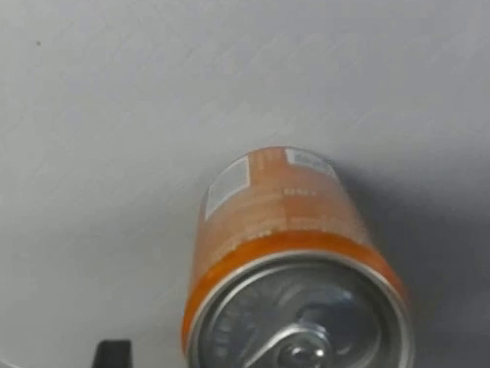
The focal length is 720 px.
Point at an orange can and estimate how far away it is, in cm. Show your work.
Location: (295, 330)
Endpoints: (188, 363), (377, 250)
Size in the image = √((377 - 188)² + (363 - 250)²) = 220 px
Physical size ≈ 5.2 cm
Depth = focal length · physical size / size in the image = 720 · 5.2 / 220 = 17.0 cm
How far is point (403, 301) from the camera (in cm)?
16.3
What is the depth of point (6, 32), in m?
0.243
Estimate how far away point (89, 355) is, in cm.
29.0
